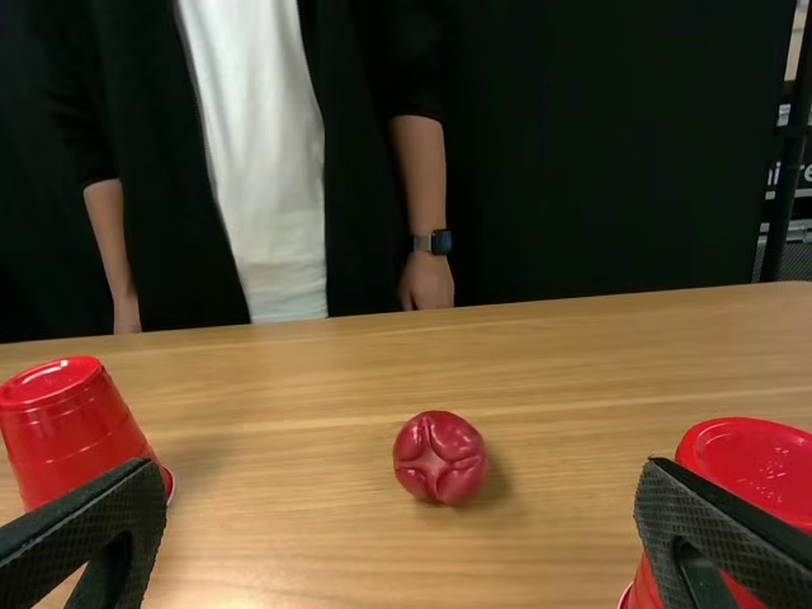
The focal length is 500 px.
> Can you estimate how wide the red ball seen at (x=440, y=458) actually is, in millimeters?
Maybe 62 millimeters.
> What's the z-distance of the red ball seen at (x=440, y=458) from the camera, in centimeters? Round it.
32 centimeters from the camera.
